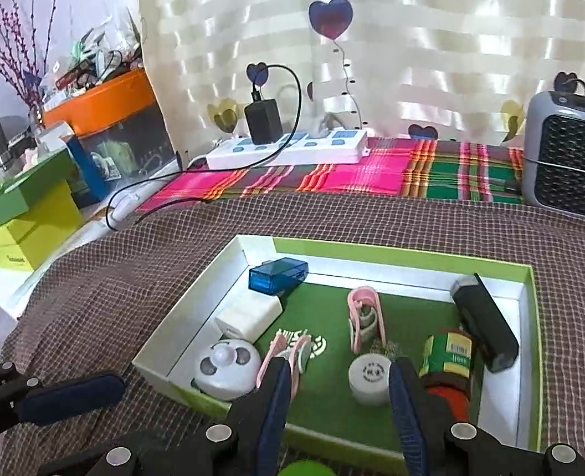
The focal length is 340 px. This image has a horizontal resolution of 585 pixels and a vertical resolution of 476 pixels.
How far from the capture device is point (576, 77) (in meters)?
0.293

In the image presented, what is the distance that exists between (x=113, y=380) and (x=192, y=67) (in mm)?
571

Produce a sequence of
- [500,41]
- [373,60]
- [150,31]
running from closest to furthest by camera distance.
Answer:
[500,41] → [373,60] → [150,31]

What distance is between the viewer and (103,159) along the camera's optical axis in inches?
22.59

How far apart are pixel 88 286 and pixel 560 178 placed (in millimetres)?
524

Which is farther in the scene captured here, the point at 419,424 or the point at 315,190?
the point at 315,190

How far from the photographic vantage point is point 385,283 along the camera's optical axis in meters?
0.250

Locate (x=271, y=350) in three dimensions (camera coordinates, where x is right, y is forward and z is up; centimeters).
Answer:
(-1.4, 20.3, -6.9)

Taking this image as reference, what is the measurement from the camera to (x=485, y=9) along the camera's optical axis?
316 millimetres

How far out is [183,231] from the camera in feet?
1.260

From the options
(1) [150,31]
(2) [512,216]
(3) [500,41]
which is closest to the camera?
(2) [512,216]

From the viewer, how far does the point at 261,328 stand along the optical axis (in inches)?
9.13

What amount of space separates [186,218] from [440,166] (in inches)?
12.54

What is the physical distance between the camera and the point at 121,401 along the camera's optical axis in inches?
8.53

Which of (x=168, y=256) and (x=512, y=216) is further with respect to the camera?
(x=168, y=256)

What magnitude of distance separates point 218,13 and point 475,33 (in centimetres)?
40.0

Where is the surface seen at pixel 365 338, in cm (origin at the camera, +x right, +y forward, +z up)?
(4.6, 20.7, -6.4)

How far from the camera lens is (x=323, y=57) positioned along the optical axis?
0.461 meters

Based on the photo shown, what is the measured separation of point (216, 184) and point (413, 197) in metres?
0.285

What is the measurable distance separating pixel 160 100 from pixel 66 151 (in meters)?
0.189

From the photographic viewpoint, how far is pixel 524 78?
0.342 m

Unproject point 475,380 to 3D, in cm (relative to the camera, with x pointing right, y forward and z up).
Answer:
(10.8, 16.8, -8.3)

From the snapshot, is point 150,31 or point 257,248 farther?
point 150,31
